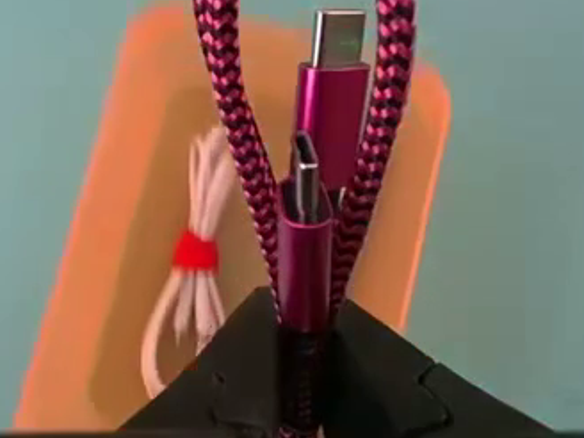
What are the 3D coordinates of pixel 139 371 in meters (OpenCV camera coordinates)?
(-0.074, 0.073, 0.273)

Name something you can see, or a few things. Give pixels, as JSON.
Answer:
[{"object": "red tie", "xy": [196, 250]}]

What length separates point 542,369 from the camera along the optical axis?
29.5 cm

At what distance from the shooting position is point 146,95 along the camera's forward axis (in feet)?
0.95

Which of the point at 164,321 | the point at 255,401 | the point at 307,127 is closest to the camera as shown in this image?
the point at 255,401

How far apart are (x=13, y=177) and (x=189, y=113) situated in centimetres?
9.5

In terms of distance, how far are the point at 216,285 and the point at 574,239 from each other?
184 mm

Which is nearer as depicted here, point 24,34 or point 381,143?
point 381,143

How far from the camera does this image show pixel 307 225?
0.08m

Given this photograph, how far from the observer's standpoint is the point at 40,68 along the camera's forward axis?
288mm

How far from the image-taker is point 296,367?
86mm

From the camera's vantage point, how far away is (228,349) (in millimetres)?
78

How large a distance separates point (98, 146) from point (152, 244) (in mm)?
57

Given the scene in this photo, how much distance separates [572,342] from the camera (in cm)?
29.8

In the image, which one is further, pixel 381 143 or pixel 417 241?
pixel 417 241

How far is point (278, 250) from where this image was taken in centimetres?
9.0

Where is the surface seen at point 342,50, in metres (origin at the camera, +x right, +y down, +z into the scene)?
(0.007, -0.024, 0.084)

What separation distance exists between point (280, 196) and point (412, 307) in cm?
21.9
